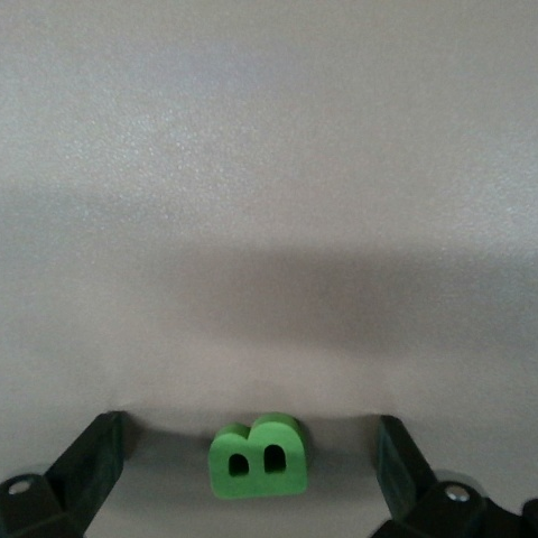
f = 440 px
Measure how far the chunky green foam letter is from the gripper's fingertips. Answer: about 27 millimeters
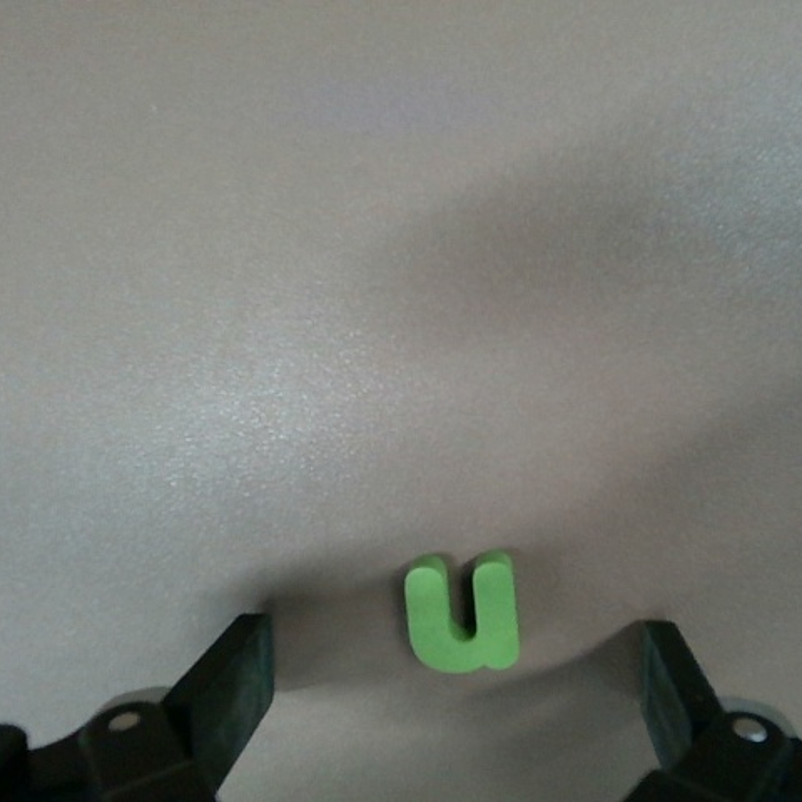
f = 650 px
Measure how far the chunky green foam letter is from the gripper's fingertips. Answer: about 27 millimeters
